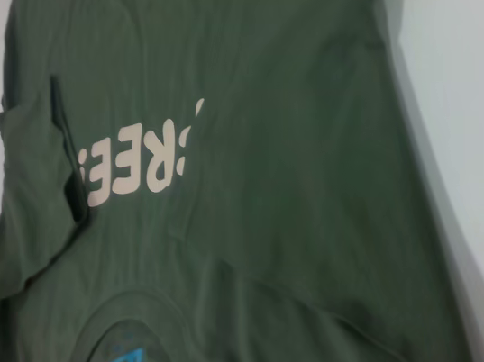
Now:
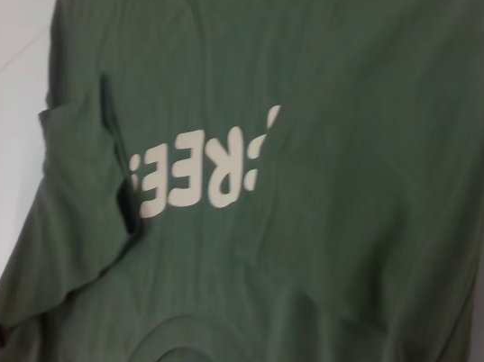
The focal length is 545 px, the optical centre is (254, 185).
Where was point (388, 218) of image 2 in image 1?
[286, 190]
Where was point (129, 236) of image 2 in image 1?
[76, 224]
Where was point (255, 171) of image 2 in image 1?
[184, 158]
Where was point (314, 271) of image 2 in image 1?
[231, 241]
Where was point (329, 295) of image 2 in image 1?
[242, 261]
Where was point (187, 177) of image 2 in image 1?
[129, 167]
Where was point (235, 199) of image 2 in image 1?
[169, 184]
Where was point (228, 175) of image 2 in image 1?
[162, 163]
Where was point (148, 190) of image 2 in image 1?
[94, 181]
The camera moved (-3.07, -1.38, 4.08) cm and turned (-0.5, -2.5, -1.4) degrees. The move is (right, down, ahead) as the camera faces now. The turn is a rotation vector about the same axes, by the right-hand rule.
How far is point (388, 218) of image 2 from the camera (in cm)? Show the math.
Same point in image 1: (286, 190)
Lens distortion: small
Corrected for the turn = (286, 190) rotated by (0.5, 2.5, 1.4) degrees = (310, 186)
Parallax in x = 310 - 388 = -78 px
Pixels from centre = 310 - 254 = 56 px
Depth = (focal length * move right - pixels from centre * move ahead) / parallax = (545 * (-3.07) - 56 * 4.08) / (-78) = (-1673.15 - 228.48) / (-78) = -1901.63 / (-78) = 24.4 cm
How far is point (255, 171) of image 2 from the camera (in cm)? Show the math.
Same point in image 1: (184, 158)
Lens distortion: small
Corrected for the turn = (184, 158) rotated by (0.5, 2.5, 1.4) degrees = (209, 152)
Parallax in x = 209 - 255 = -46 px
Pixels from centre = 209 - 254 = -45 px
Depth = (focal length * move right - pixels from centre * move ahead) / parallax = (545 * (-3.07) - (-45) * 4.08) / (-46) = (-1673.15 - (-183.6)) / (-46) = -1489.55 / (-46) = 32.4 cm
